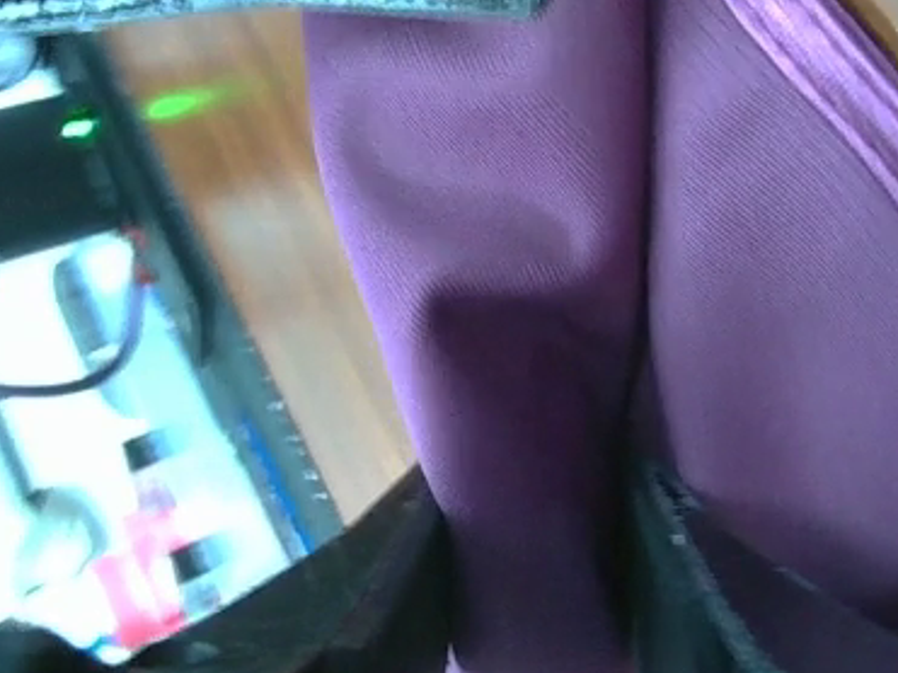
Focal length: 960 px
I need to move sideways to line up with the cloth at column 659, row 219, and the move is 0.016m to the right.
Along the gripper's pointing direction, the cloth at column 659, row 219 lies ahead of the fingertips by 0.008m.
